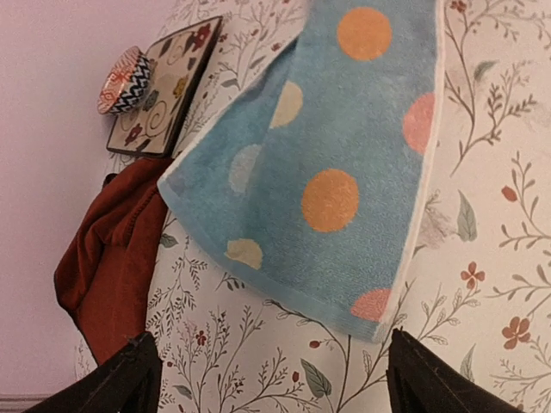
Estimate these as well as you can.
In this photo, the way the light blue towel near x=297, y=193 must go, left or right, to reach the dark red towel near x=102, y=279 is left.
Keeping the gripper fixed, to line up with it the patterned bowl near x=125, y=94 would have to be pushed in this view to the right.
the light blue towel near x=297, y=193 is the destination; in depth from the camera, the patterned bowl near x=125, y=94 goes closer
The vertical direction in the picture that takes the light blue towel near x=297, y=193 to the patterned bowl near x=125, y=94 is up.
